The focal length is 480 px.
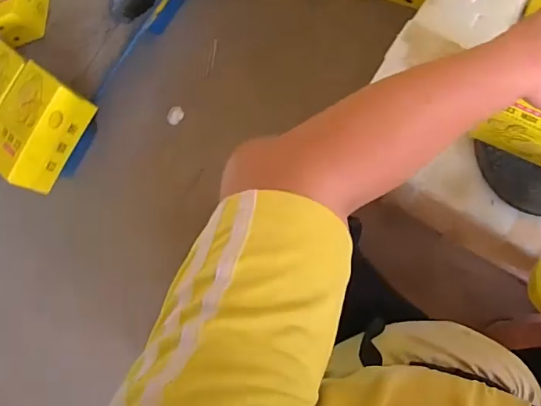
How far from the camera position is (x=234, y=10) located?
1.152 meters

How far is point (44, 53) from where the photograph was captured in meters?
1.131

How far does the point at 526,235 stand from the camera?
0.663m

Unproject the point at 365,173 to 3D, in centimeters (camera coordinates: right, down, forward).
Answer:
(6.9, -2.1, 34.4)

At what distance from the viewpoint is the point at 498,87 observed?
37.7cm

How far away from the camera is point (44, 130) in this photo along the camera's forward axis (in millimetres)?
924

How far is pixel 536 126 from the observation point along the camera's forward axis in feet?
1.792

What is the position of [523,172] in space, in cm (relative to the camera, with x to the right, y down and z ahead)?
(38.8, -3.7, 66.5)

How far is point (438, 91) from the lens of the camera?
0.361m

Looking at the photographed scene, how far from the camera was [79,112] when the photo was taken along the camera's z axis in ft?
3.225

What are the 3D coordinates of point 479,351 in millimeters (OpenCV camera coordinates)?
(229, 179, 494)

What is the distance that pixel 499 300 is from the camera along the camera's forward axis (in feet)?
2.854
